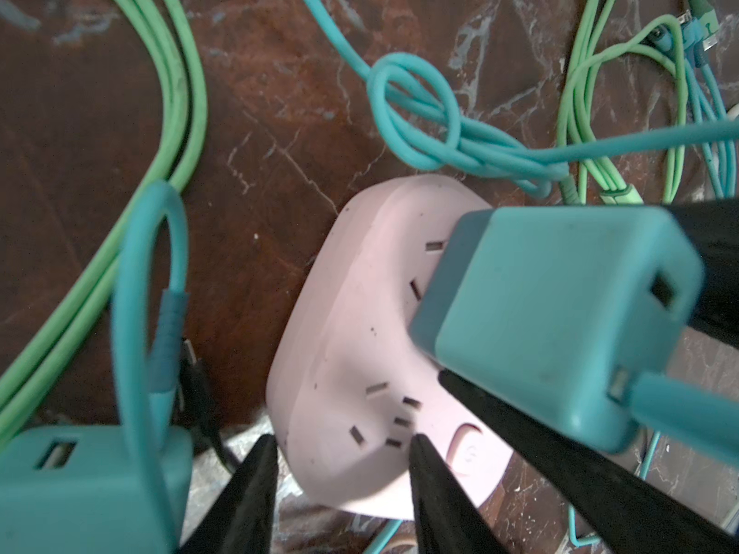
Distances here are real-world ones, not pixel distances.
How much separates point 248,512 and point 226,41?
0.114 m

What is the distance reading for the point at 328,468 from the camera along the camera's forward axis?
0.280ft

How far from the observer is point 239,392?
0.099 metres

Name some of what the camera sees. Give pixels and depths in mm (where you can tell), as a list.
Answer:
- pink socket (353,335): 84 mm
- teal cable (693,413)
- teal plug (564,325): 58 mm

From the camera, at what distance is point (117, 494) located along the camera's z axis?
0.211ft

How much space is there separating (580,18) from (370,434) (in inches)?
8.07

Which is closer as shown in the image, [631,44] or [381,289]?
[381,289]

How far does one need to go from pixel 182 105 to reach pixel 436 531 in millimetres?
114

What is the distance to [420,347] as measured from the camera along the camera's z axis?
8.8cm

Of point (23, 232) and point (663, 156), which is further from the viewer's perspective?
point (663, 156)

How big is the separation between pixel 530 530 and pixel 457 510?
0.604 ft

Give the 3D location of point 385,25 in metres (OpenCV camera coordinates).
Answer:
(0.005, -0.083, 0.109)

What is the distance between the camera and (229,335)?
9.6 centimetres

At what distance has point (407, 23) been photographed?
11.4cm

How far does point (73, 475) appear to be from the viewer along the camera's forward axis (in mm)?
62

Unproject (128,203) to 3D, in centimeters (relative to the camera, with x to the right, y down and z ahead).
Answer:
(-6.5, -1.8, 7.8)

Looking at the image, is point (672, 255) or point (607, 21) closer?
point (672, 255)

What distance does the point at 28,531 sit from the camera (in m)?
0.056
